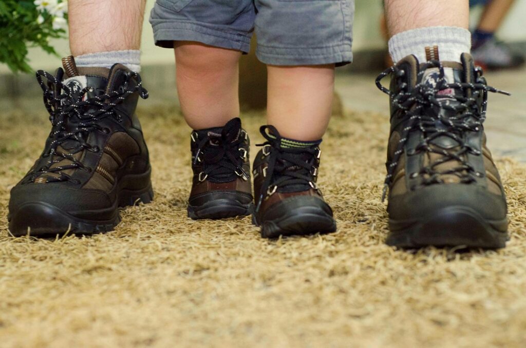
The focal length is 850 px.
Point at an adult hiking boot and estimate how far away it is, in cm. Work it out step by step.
Pixel: (441, 156)
Edges: (429, 47), (452, 245)
Size in pixels = sqrt((452 - 429)^2 + (245 - 47)^2) = 199 px
True size: about 18.9 cm
Depth = focal length * true size / size in pixels = 850 * 18.9 / 199 = 80.7 cm
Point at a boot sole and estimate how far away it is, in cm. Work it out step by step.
Pixel: (67, 221)
Edges: (8, 228), (152, 199)
Size in pixels = sqrt((152 - 8)^2 + (228 - 199)^2) = 147 px
True size: about 14.8 cm
Depth = focal length * true size / size in pixels = 850 * 14.8 / 147 = 85.6 cm
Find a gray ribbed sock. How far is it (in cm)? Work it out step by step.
Pixel: (431, 39)
Edges: (389, 45), (470, 40)
Size in pixels = sqrt((470 - 389)^2 + (45 - 40)^2) = 81 px
True size: about 8.3 cm
Depth = focal length * true size / size in pixels = 850 * 8.3 / 81 = 87.1 cm
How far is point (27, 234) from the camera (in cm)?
85.7
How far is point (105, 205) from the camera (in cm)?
89.0
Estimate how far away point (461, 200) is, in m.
0.762
